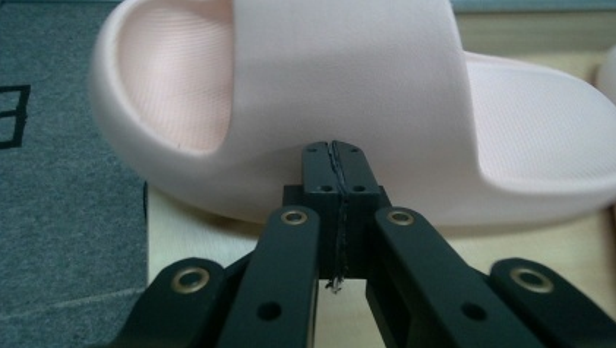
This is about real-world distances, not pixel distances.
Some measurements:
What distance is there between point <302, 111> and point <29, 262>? Around 33.5 inches, point to point.
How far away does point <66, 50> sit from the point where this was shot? It's about 37.1 inches away.
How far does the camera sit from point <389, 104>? That's 5.1 inches.
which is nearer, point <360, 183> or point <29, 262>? Point <360, 183>.
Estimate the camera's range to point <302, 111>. 4.5 inches, roughly.
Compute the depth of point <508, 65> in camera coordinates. Maybe 8.3 inches.
